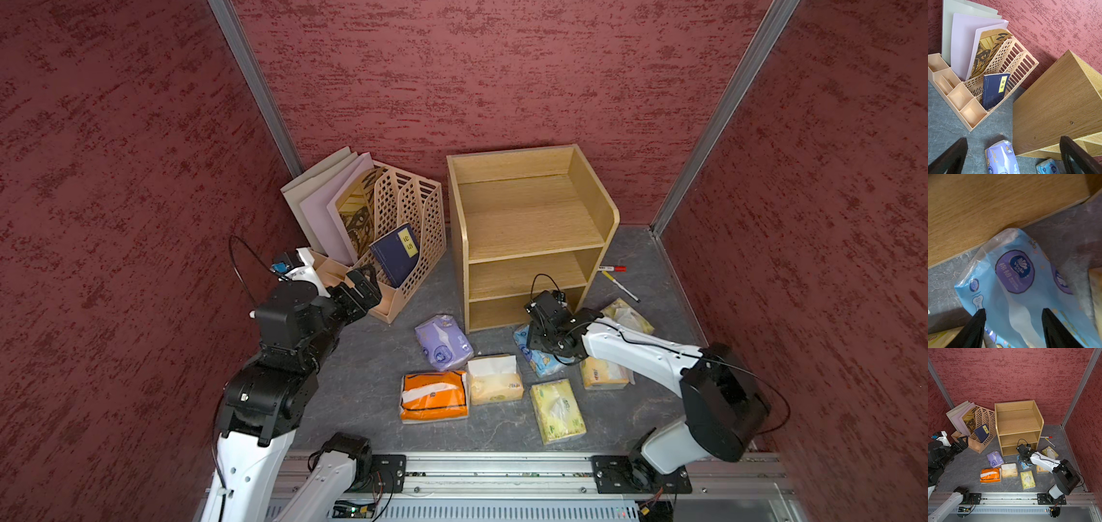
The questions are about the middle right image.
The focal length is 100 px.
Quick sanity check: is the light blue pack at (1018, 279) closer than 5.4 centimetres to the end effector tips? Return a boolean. True
